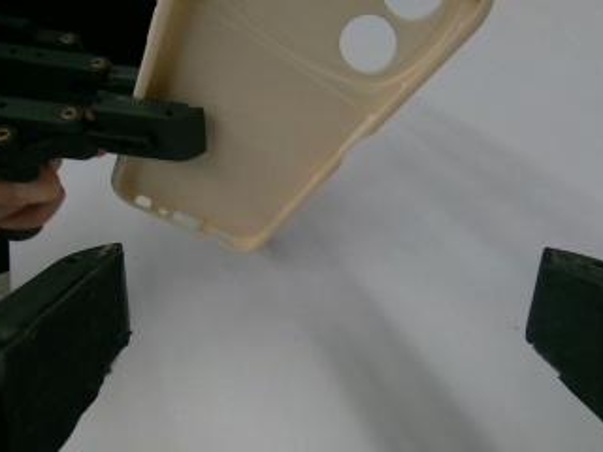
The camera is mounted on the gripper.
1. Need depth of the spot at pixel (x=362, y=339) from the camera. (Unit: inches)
Approx. 8.2 inches
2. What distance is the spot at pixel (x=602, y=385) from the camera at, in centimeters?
Approx. 7.2 centimeters
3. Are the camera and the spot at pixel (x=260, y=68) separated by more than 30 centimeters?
No
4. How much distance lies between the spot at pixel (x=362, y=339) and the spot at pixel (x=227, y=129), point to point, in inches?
Approx. 4.9 inches
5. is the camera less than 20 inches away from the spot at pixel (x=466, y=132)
Yes
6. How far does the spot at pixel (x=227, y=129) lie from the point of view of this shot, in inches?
Approx. 6.4 inches
